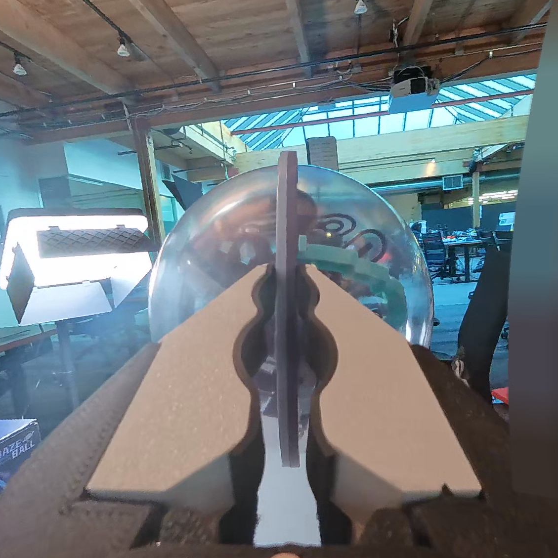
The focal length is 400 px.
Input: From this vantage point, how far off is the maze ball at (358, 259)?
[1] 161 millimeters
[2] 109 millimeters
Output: [1]
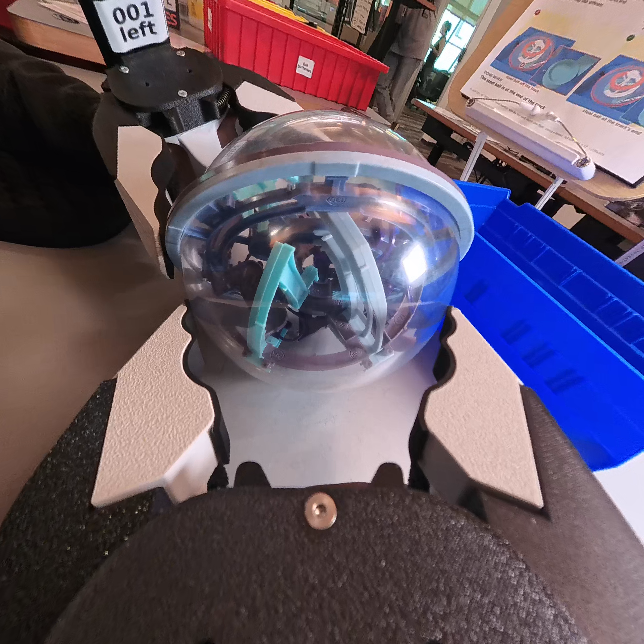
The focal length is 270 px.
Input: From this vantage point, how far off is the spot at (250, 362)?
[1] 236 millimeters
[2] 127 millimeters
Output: [2]
